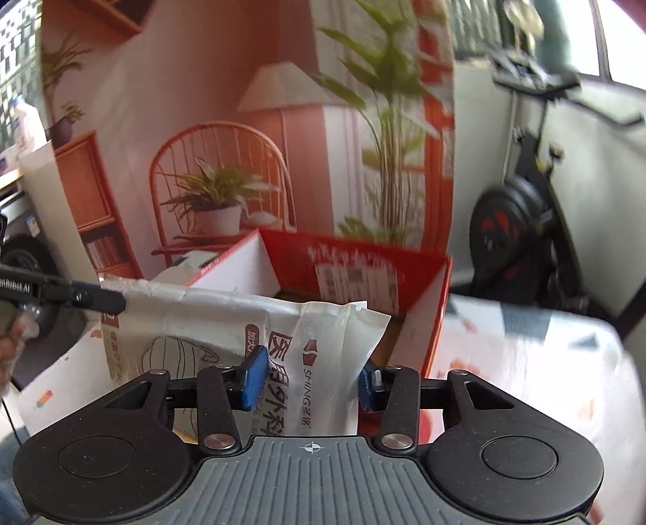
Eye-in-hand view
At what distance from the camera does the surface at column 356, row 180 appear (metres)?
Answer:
roughly 0.847 m
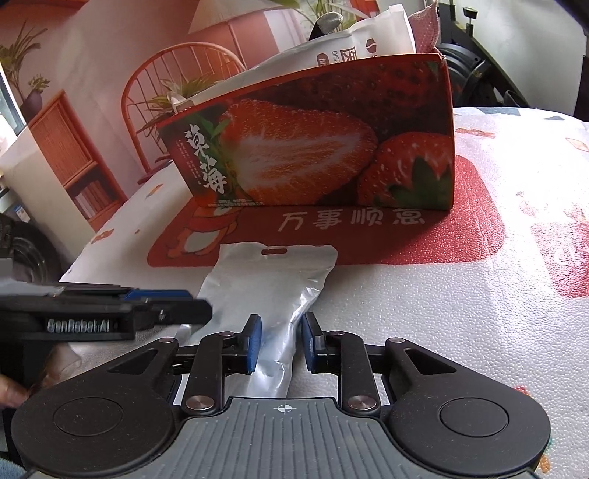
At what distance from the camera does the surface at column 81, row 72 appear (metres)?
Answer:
roughly 0.549 m
